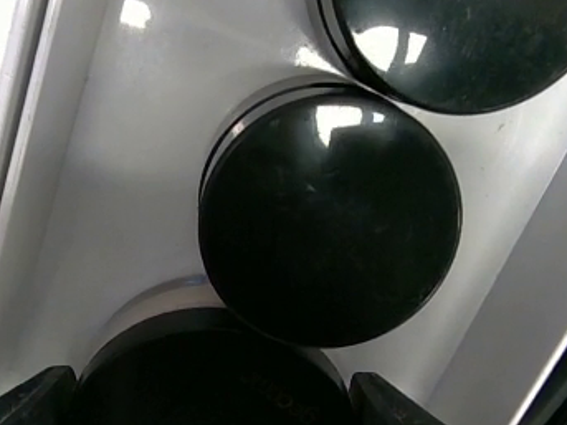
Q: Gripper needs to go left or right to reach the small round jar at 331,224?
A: I'm going with right.
